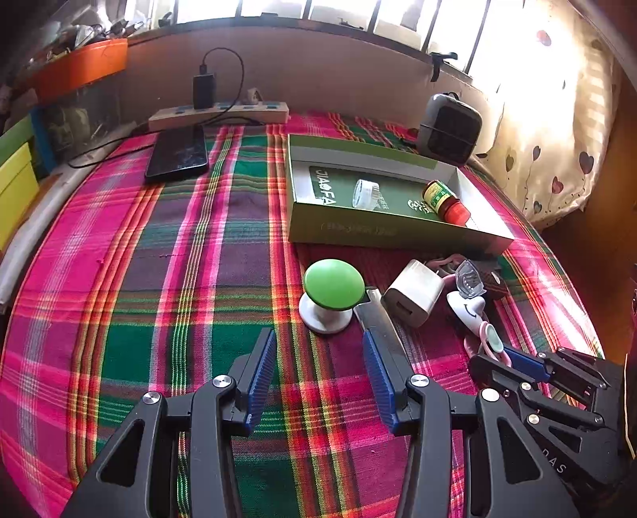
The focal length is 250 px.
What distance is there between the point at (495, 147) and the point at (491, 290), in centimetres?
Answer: 60.0
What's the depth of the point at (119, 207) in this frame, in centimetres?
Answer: 17.9
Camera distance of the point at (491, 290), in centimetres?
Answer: 15.7
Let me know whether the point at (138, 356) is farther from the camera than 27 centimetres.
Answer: no
